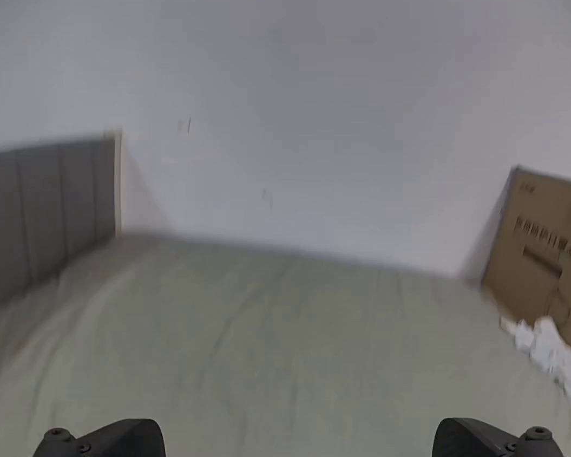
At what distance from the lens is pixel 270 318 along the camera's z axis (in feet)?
2.157

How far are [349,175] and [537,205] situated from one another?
0.685 metres

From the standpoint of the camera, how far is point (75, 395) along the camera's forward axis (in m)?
0.356

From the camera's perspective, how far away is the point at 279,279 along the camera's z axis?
862 mm

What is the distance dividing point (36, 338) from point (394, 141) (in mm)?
1154

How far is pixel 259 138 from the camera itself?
1.043 m

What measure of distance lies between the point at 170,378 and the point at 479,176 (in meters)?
1.181

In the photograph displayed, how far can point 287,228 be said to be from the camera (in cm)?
111.4

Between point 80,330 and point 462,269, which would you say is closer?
point 80,330

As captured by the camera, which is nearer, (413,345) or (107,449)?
(107,449)

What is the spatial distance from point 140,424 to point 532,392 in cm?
75.6

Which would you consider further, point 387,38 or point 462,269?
point 462,269

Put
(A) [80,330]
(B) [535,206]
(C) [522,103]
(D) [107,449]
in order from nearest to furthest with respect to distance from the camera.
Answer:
(D) [107,449], (A) [80,330], (B) [535,206], (C) [522,103]

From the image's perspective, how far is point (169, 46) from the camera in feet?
3.161

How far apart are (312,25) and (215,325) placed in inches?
38.81

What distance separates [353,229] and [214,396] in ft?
2.668

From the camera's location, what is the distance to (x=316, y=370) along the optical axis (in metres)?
0.506

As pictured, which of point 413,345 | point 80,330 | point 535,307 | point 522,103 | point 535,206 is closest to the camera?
point 80,330

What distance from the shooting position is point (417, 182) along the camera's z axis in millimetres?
1042

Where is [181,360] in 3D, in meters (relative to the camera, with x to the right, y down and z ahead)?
(-0.187, 0.226, 0.483)

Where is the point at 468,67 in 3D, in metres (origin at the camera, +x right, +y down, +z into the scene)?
(0.651, -0.623, 0.911)

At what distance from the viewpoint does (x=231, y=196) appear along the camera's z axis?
109.9 cm

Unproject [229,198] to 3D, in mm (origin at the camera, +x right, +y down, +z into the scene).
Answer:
(-203, -111, 1102)
